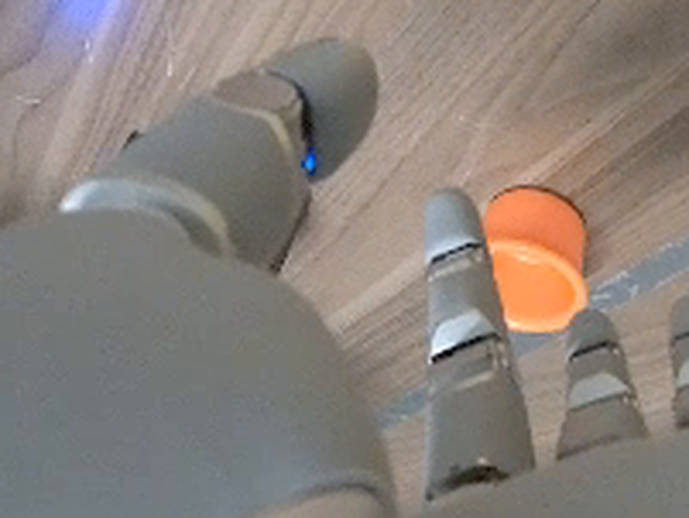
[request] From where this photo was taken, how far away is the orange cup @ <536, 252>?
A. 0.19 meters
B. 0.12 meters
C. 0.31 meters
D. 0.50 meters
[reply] C
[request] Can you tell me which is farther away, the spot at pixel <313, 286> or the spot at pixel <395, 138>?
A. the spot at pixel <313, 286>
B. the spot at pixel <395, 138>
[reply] A
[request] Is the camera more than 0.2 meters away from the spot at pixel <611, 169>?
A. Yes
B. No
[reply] A
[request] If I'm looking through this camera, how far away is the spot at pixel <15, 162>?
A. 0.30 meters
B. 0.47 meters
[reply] B
